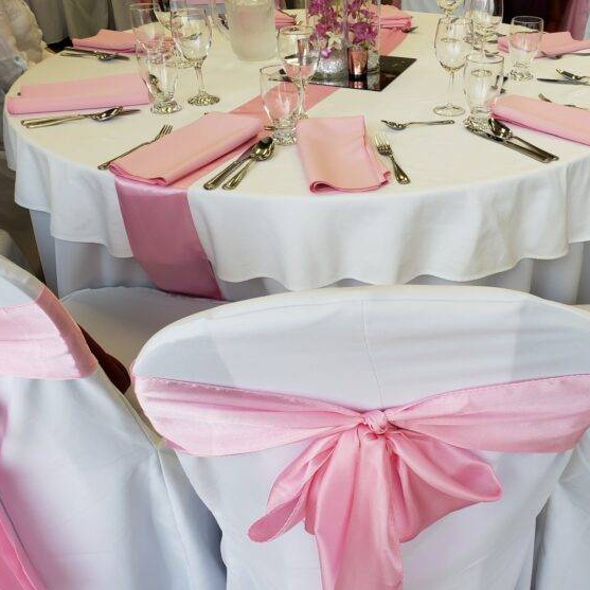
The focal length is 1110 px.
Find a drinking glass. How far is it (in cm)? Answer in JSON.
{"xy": [452, 55], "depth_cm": 233.3}
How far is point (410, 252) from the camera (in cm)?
204.0
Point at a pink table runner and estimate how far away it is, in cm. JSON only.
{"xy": [173, 210], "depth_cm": 202.1}
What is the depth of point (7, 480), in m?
1.76
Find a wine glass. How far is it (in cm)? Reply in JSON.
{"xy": [194, 47], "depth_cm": 238.1}
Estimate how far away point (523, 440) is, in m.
1.54
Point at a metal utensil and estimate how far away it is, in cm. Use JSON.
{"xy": [77, 117], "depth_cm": 225.8}
